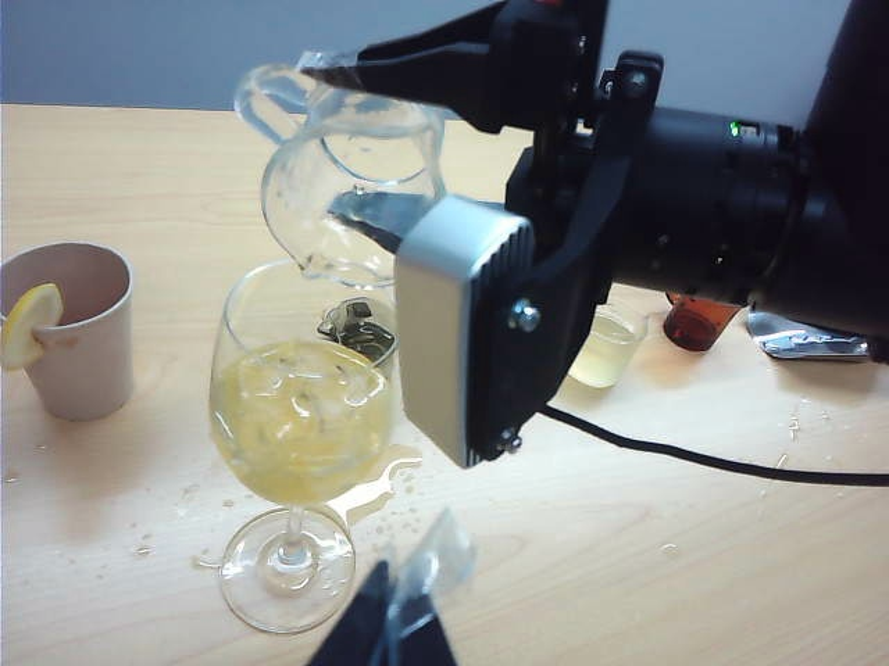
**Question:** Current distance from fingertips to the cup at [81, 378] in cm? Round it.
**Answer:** 35

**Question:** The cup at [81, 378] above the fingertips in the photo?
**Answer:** yes

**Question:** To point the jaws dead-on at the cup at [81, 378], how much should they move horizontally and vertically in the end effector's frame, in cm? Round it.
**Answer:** left by 21, then down by 12

